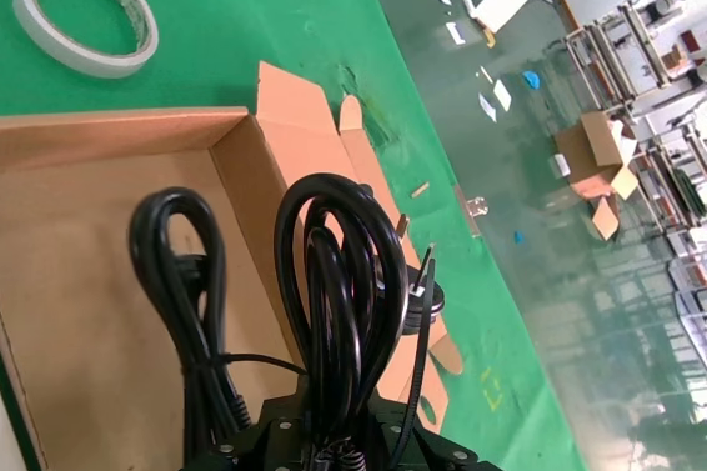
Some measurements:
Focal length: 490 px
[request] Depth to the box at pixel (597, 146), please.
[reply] Approx. 369.1 centimeters
